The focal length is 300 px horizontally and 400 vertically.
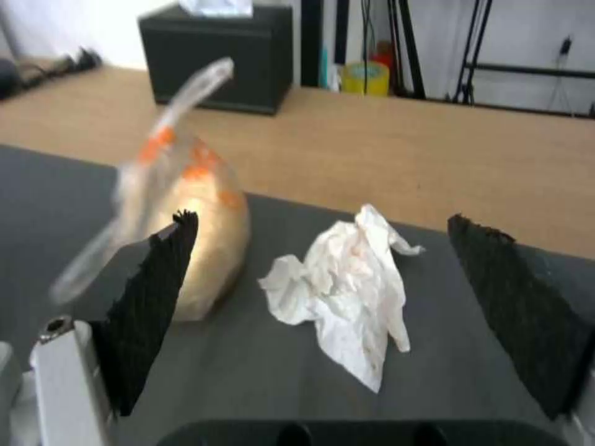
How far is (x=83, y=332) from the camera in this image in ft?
0.221

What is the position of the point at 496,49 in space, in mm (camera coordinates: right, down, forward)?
(1849, -1208, 2761)

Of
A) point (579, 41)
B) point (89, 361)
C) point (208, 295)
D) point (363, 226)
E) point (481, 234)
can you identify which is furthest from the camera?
point (579, 41)

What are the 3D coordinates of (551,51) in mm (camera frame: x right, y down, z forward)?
(2275, -1154, 2668)

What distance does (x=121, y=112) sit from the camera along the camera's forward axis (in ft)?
1.529

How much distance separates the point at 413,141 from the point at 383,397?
0.290 m

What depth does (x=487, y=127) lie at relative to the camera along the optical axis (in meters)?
0.431

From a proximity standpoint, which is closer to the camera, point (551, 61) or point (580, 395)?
point (580, 395)

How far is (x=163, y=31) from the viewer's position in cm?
42.9

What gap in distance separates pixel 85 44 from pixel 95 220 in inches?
20.00

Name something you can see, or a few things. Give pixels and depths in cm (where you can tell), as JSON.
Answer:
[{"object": "bagged beige ball", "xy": [201, 236]}, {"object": "crumpled tissue", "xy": [347, 288], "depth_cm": 20.7}]

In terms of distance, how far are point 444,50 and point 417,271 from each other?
3.124 metres

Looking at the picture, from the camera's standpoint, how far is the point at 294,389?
182 mm

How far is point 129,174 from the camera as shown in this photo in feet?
0.686

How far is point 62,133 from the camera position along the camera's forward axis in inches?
16.36

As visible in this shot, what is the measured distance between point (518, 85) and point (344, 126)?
3.261m

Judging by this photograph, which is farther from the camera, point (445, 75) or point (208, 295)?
point (445, 75)

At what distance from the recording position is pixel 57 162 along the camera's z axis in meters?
0.359
